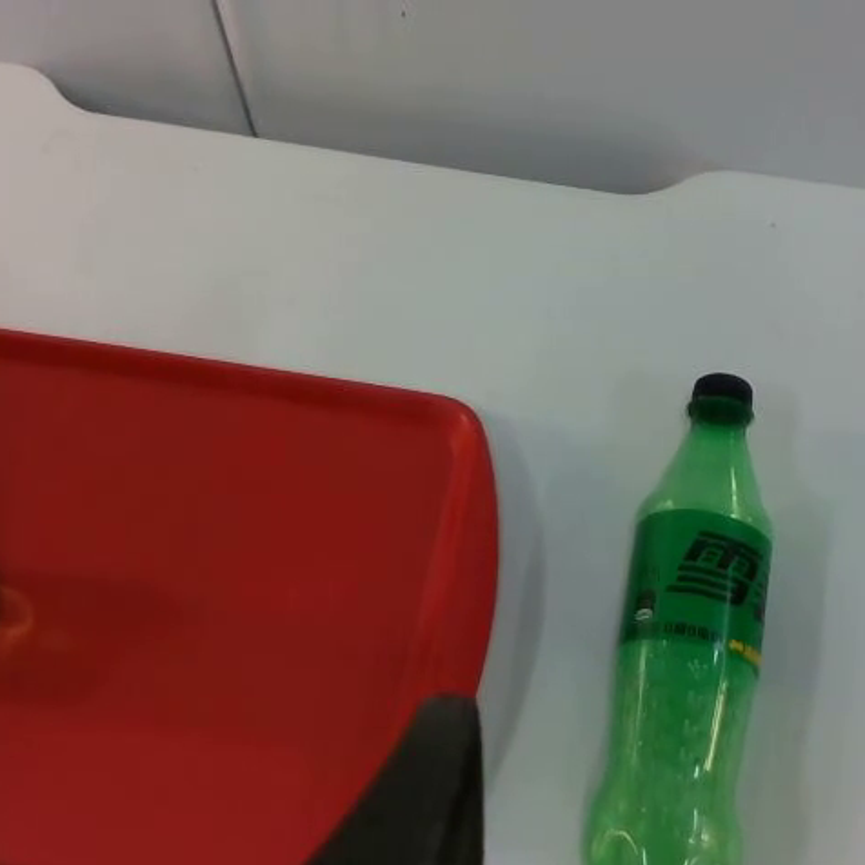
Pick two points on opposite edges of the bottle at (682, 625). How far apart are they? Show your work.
Physical span ~ 5.7 cm
Edge pixels: (624, 620), (762, 633)
Span in pixels = sqrt((762 - 624)**2 + (633 - 620)**2) = 139 px
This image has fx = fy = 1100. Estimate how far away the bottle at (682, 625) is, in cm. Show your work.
Distance = focal length * physical span / span in pixels = 1100 * 5.7 / 139 = 45.1 cm
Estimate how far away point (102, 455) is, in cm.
55.4
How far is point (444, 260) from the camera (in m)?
0.614
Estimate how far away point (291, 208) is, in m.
0.632
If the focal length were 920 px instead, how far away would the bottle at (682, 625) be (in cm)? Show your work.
Distance = focal length * physical span / span in pixels = 920 * 5.7 / 139 = 37.7 cm
